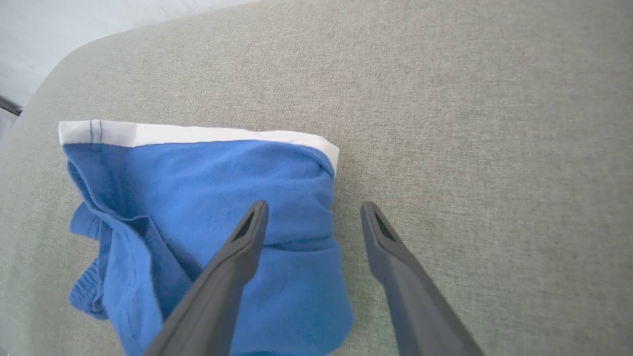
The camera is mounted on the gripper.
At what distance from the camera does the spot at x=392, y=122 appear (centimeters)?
Roughly 17.2 cm from the viewpoint.
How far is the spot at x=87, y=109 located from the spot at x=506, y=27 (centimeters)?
They're about 45.7 cm apart.
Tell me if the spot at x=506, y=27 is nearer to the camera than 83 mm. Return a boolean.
False
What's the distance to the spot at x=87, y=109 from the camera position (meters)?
The camera is 0.302 m from the spot at x=87, y=109.
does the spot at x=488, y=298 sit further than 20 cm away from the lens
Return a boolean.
False
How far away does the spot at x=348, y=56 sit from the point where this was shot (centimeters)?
About 21.2 cm from the camera.
